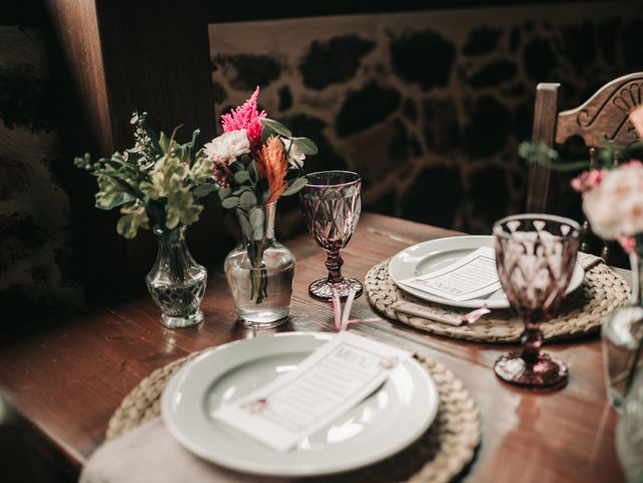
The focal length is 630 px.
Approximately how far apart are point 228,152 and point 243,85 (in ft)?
3.35

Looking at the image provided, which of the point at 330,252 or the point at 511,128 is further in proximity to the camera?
the point at 511,128

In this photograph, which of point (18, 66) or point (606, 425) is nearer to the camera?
point (606, 425)

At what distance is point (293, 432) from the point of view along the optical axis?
0.71m

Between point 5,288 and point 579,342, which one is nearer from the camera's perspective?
point 579,342

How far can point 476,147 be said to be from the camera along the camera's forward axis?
9.41ft

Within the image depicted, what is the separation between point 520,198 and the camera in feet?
9.77

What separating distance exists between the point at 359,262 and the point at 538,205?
54 cm

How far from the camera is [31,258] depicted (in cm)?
138

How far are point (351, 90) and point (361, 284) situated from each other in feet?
4.33

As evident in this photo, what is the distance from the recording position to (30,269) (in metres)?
1.39

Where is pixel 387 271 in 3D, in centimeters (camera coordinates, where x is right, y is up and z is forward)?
(12, -6, 119)

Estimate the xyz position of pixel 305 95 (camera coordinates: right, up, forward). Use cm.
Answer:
(-5, 50, 215)

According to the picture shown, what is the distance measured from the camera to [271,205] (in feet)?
3.35

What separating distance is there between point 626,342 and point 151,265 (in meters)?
0.92

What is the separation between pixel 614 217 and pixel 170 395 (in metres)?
0.55

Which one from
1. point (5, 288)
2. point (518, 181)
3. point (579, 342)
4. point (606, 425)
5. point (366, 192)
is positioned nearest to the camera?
point (606, 425)

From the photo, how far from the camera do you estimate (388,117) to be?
253 cm

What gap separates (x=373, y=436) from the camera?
691 mm

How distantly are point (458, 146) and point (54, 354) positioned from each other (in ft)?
7.24

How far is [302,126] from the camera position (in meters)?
2.17

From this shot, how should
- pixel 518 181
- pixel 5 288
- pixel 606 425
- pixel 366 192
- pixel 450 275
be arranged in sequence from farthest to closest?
pixel 518 181 → pixel 366 192 → pixel 5 288 → pixel 450 275 → pixel 606 425

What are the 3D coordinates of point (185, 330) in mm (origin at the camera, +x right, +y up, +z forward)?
(-223, -146, 1034)
